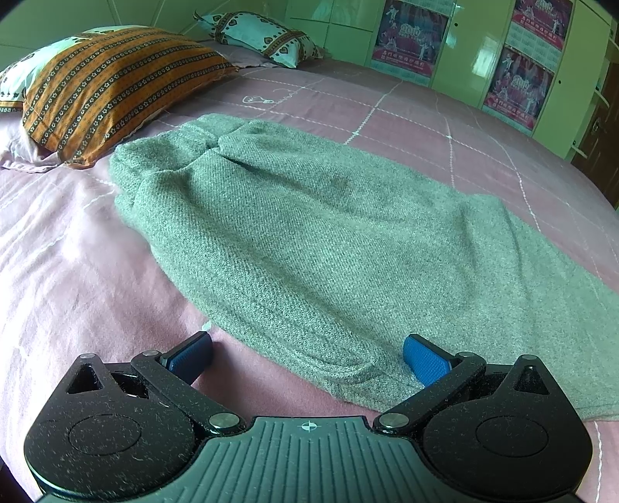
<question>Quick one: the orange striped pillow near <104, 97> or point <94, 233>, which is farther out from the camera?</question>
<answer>orange striped pillow near <104, 97></answer>
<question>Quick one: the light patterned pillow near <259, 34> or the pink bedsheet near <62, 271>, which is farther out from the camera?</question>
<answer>light patterned pillow</answer>
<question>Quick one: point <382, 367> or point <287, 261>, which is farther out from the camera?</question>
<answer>point <287, 261></answer>
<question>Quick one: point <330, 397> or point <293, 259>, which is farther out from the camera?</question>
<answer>point <293, 259></answer>
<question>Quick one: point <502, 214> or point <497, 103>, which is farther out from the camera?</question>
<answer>point <497, 103></answer>
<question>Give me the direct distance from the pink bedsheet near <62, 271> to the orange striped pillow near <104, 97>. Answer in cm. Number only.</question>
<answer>26.2</answer>
